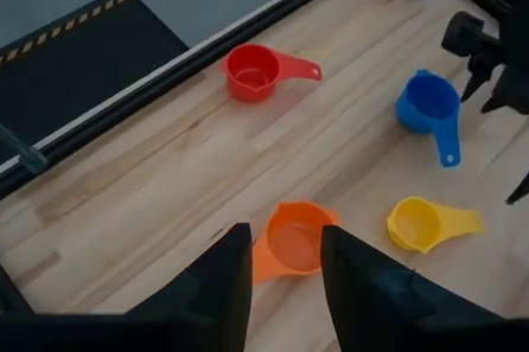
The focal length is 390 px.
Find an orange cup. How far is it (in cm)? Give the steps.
Position in the image: (288, 242)
Endpoints: (280, 275), (308, 203)
Size in pixels = √((308 - 280)² + (275 - 203)²) = 77 px
Actual size ≈ 9.4 cm
Distance from the camera = focal length · actual size / size in pixels = 390 · 9.4 / 77 = 47.6 cm
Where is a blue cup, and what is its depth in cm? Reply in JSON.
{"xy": [428, 103], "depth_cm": 57.3}
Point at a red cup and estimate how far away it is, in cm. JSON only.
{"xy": [257, 65], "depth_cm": 55.8}
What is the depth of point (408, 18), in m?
0.658
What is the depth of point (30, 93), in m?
1.439
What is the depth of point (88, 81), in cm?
149.1
